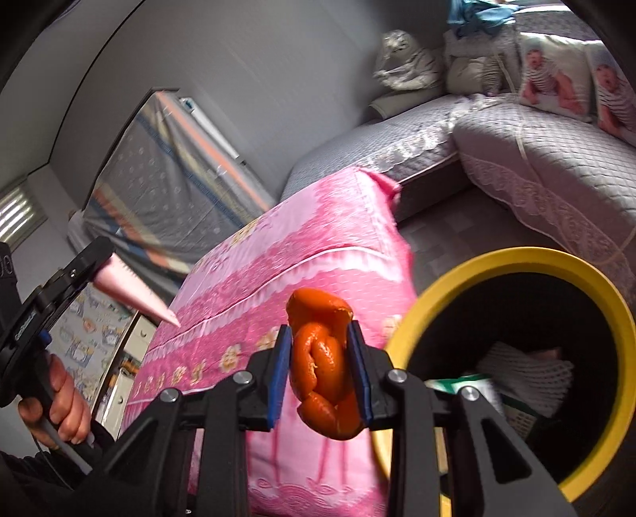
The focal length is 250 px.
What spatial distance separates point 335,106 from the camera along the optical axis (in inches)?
63.81

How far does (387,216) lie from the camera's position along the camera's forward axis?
0.573m

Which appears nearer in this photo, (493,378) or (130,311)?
(493,378)

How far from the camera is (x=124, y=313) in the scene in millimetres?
2185

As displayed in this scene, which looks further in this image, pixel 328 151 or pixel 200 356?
pixel 328 151

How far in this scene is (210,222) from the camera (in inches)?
64.84

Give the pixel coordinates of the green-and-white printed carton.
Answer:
(485, 389)

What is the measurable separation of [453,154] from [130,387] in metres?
3.156

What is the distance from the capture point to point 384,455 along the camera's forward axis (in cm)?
15.5

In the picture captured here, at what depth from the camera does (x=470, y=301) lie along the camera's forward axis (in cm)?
23.9

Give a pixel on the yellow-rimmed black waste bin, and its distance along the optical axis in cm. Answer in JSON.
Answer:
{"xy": [517, 259], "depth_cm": 19.8}

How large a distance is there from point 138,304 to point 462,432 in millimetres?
164

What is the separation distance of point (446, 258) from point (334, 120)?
4.731ft

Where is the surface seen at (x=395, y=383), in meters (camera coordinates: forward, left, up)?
(0.074, -0.026, -0.038)

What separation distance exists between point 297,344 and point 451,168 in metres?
1.174

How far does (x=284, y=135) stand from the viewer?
1.765 metres

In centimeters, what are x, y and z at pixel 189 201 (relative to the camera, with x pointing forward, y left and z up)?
(153.9, 93.4, 50.3)

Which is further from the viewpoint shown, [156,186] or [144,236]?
[144,236]

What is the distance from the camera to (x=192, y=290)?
0.692m
